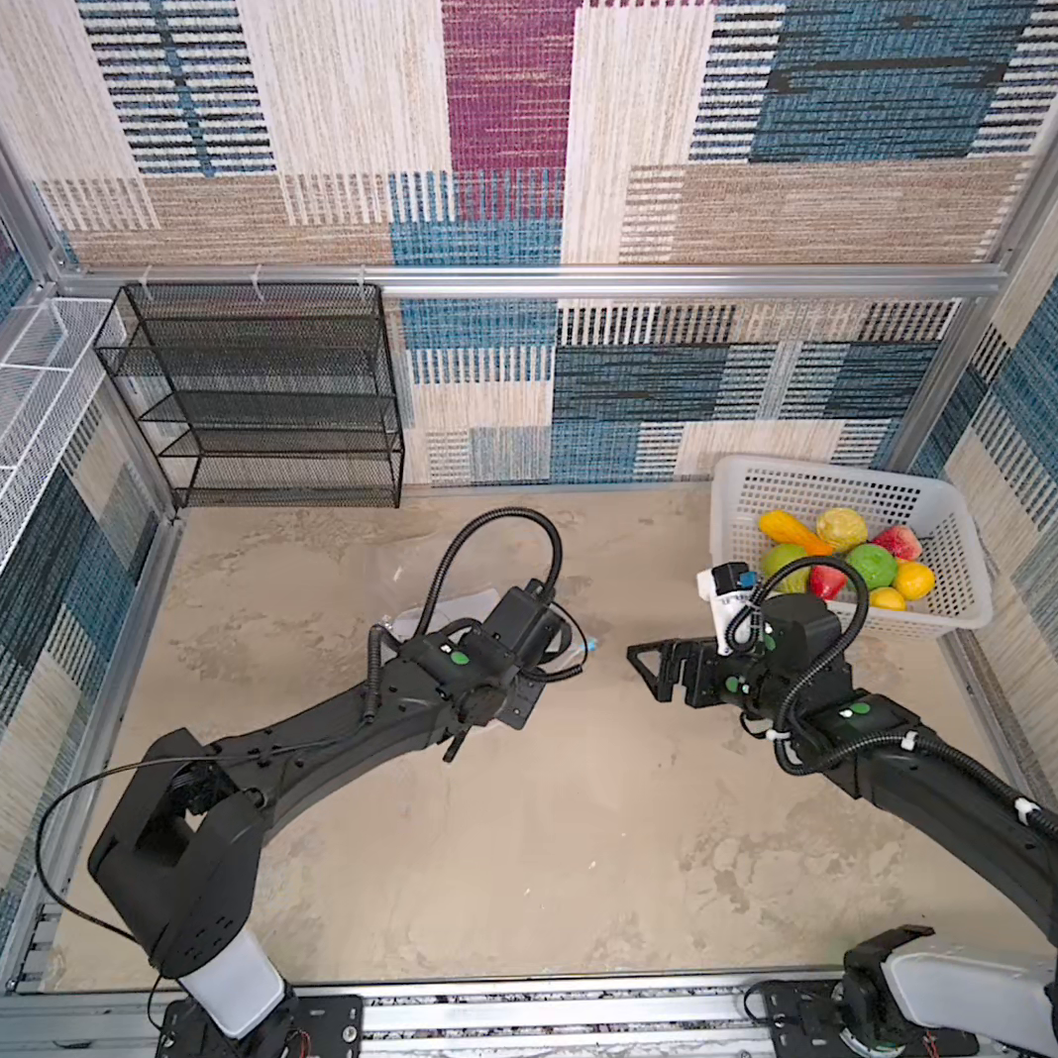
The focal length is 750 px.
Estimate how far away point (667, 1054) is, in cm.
73.9
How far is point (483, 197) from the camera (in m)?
0.89
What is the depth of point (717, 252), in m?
0.96
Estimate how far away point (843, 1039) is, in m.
0.74
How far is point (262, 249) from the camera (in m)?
0.94
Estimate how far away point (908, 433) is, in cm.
117.1
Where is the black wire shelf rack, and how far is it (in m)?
(248, 394), 1.115 m
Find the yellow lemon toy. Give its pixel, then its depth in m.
(913, 580), 1.042 m
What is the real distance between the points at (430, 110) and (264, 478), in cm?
63.3
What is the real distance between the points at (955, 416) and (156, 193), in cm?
110.5
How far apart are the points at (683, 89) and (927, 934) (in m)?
0.87
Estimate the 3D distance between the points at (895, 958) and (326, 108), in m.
0.99
